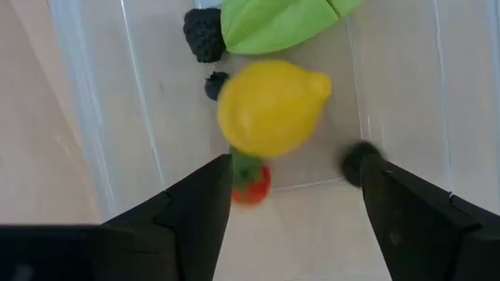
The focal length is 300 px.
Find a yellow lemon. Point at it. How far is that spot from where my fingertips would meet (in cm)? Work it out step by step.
Where the fingertips would meet: at (299, 168), depth ≈ 11.0 cm
Yellow lemon: at (271, 107), depth ≈ 12.8 cm
Ahead = object depth − fingertip depth = 12.8 − 11.0 = 1.8 cm
Right of the fingertips ≈ -1.0 cm
Down from the fingertips ≈ -2.3 cm
Total distance = √(ahead² + right² + down²) = √(1.8² + (-1.0)² + (-2.3)²) = 3.1 cm
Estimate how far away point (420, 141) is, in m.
0.167
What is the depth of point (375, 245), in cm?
17.6
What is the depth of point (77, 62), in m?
0.166
